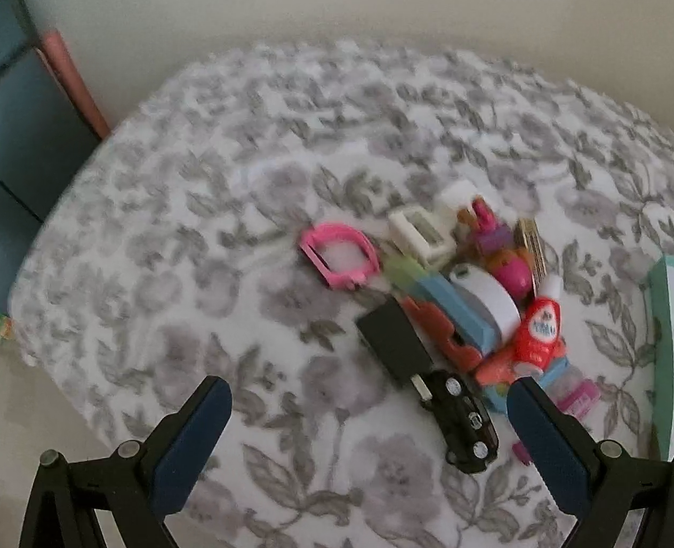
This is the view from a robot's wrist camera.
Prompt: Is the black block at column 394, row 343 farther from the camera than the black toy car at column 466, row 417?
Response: yes

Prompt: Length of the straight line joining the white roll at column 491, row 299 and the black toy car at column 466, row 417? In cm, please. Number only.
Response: 7.9

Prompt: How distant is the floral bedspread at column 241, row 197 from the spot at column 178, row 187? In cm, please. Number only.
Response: 15.3

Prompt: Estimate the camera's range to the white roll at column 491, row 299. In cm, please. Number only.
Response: 20.1

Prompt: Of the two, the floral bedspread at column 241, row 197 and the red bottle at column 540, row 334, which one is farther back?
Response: floral bedspread

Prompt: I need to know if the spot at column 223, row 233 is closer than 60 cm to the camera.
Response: yes

